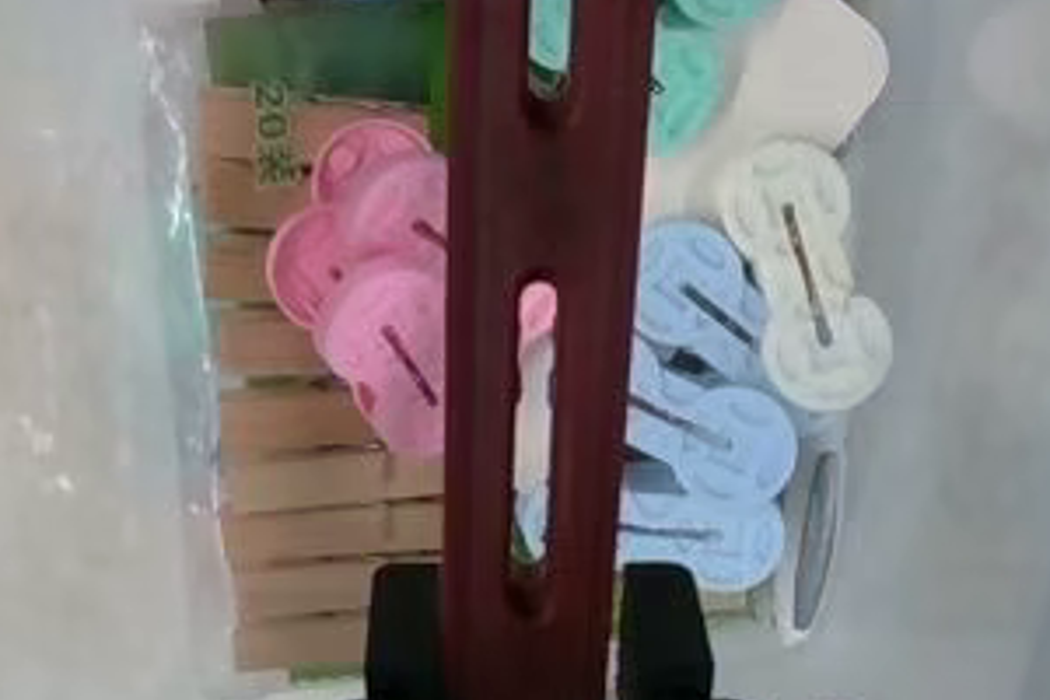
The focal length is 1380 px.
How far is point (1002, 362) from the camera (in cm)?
29.4
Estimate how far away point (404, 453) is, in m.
0.288
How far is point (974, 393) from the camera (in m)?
0.300
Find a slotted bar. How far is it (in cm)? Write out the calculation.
Position in the image: (551, 176)
Endpoints: (454, 259), (636, 264)
Size in the image = sqrt((636 - 454)**2 + (264 - 259)**2) = 182 px
True size ~ 1.9 cm
Depth = focal length * true size / size in the image = 1380 * 1.9 / 182 = 14.4 cm
